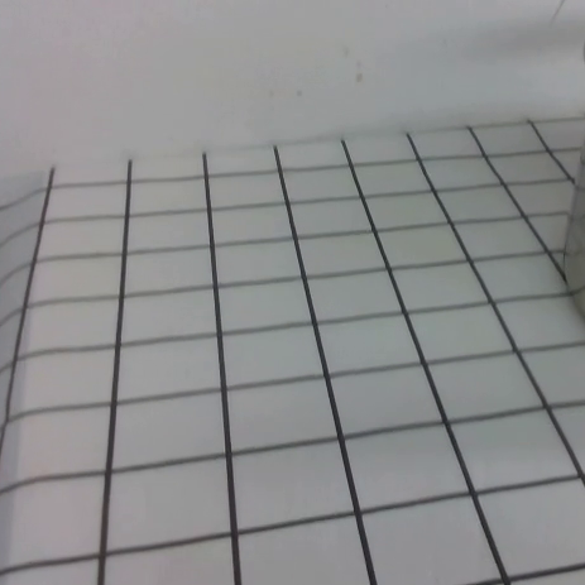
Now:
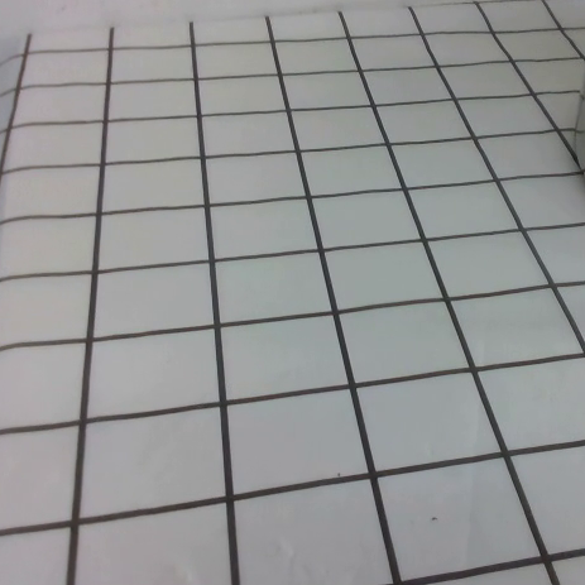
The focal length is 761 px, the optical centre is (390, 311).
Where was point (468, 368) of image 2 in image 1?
[467, 491]
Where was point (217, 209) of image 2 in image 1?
[229, 337]
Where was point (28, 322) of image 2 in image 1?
[50, 457]
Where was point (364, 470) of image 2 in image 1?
out of view
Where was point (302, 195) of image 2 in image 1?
[309, 321]
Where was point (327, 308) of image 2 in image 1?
[333, 434]
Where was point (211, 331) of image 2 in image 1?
[223, 462]
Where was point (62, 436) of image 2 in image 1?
[82, 573]
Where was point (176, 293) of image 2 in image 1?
[190, 424]
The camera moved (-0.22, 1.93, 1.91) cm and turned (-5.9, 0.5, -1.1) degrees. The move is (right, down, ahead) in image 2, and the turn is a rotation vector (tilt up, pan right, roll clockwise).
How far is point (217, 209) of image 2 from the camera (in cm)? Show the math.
Same point in image 1: (229, 337)
Lens distortion: small
Corrected for the turn = (229, 337) rotated by (5.9, -0.5, 1.1) degrees = (222, 255)
Shift in y = 255 - 209 = 46 px
Pixels from centre = 255 - 311 = -56 px
Depth = (focal length × move down - pixels from centre × move ahead) / shift = (761 × 1.93 - (-56) × 1.91) / 46 = (1468.73 - (-106.96)) / 46 = 1575.69 / 46 = 34.3 cm
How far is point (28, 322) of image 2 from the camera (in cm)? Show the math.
Same point in image 1: (50, 457)
Lens distortion: small
Corrected for the turn = (50, 457) rotated by (5.9, -0.5, 1.1) degrees = (45, 371)
Shift in y = 371 - 322 = 49 px
Pixels from centre = 371 - 311 = 60 px
Depth = (focal length × move down - pixels from centre × move ahead) / shift = (761 × 1.93 - 60 × 1.91) / 49 = (1468.73 - 114.6) / 49 = 1354.13 / 49 = 27.6 cm
